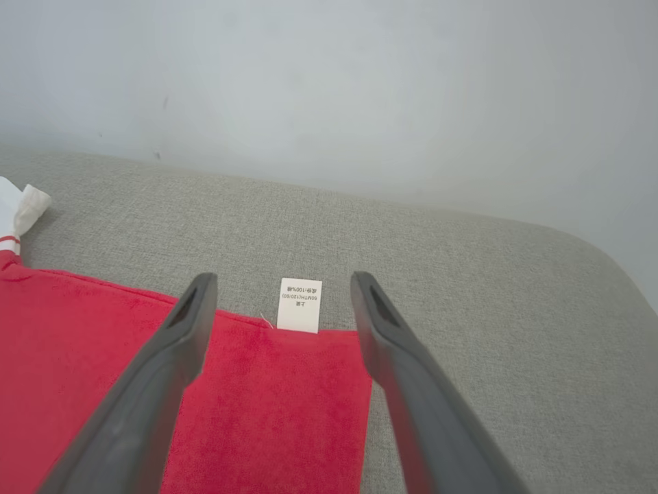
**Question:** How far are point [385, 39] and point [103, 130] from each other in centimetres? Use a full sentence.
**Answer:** The distance from point [385, 39] to point [103, 130] is 42.6 cm.

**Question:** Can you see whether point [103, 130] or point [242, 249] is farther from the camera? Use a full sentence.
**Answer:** From the camera's viewpoint, the farther of point [103, 130] and point [242, 249] is point [103, 130].

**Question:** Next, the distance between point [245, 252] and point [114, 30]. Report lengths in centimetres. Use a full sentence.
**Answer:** The actual distance between point [245, 252] and point [114, 30] is close to 36.2 cm.

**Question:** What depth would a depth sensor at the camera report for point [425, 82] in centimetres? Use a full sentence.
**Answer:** The photo places point [425, 82] at a depth of 42.3 cm.

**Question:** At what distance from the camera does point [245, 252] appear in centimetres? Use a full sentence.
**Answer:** In camera coordinates, point [245, 252] has a depth of 26.3 cm.

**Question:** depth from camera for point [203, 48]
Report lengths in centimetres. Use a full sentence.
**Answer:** The depth at point [203, 48] is 40.0 cm.

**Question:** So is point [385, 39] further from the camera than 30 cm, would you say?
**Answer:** yes

